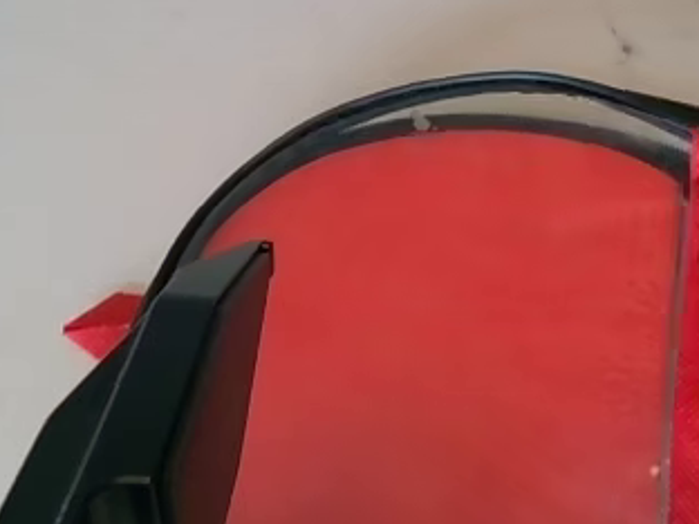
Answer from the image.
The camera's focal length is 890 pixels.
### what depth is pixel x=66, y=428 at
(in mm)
Pixel x=66, y=428 lies at roughly 87 millimeters from the camera.

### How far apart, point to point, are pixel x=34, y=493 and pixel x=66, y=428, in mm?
The distance from pixel x=34, y=493 to pixel x=66, y=428 is 9 millimeters.

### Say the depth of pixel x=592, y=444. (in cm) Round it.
In this image, the depth of pixel x=592, y=444 is roughly 23 centimeters.

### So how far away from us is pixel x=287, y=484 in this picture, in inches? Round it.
From where the picture was taken, pixel x=287, y=484 is about 10 inches away.

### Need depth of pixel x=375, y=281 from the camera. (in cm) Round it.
The distance between the lens and pixel x=375, y=281 is 27 centimeters.

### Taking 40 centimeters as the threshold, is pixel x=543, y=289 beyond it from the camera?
no

